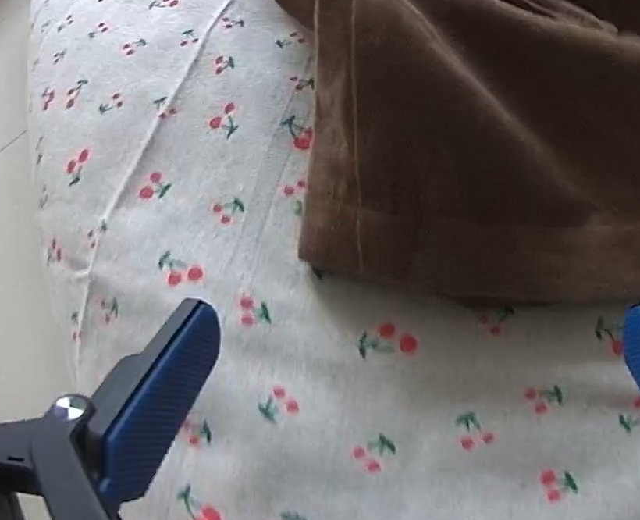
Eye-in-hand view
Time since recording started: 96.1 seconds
Q1. Where along the depth axis is the cherry-print sheet @ [437, 461], counting from the camera, in centimetres?
A1. It's about 13.1 cm away.

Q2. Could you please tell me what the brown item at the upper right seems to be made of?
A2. Soft fabric

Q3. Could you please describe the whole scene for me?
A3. A brown piece of cloth, possibly a garment, lies on a white sheet printed with small red cherries and green leaves. A black and blue gripper finger reaches in at the lower left, and a bit of blue shows at the right edge. A pale surface is visible along the left side.

Q4. Range to pixel [254, 202], in centimetres?
A4. 17.4 cm.

Q5. What's the camera's distance to the brown jacket @ [593, 55], in centimetres?
A5. Approximately 12.3 cm.

Q6. Distance from the cherry-print sheet @ [437, 461] to the brown jacket @ [593, 55], in centimetres?
A6. Around 13.5 cm, point to point.

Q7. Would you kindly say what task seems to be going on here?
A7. The gripper seems to be handling or folding a piece of cloth laid on a flat surface.

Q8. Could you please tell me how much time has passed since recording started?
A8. 96.1 seconds

